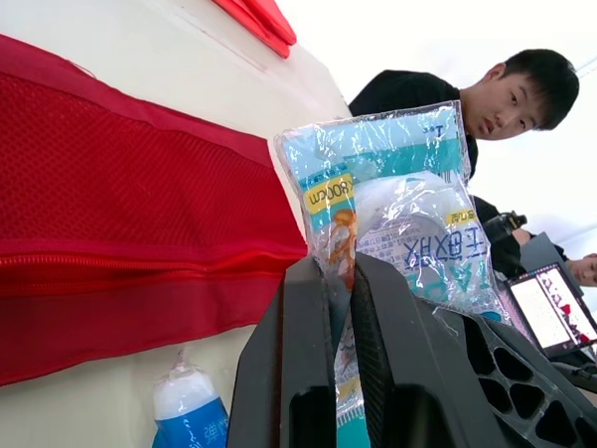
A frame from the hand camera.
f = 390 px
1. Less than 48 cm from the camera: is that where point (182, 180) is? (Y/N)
Y
